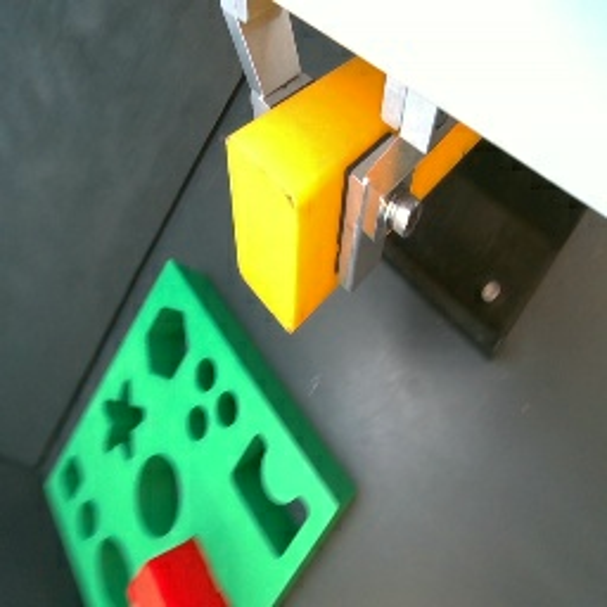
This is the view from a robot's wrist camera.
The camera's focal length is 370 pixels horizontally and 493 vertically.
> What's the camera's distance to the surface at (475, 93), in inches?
2.7 in
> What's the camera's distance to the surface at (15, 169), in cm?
37.9 cm
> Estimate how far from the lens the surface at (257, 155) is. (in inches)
4.4 in
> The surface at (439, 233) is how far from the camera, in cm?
29.8 cm
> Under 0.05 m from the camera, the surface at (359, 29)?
no
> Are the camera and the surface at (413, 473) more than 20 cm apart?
yes
